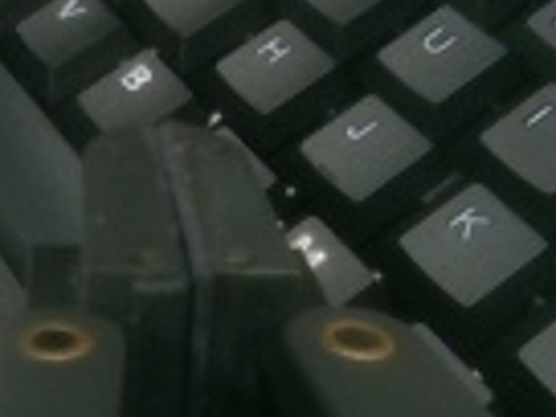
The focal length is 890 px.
[request] What is the distance between the camera and the spot at x=304, y=243?
[reply] 121mm.
[request] how far is it the spot at x=537, y=280 to the spot at x=419, y=365
[reply] 53mm.
[request] Give me the range from the camera to the spot at x=537, y=280.
[reply] 120mm.
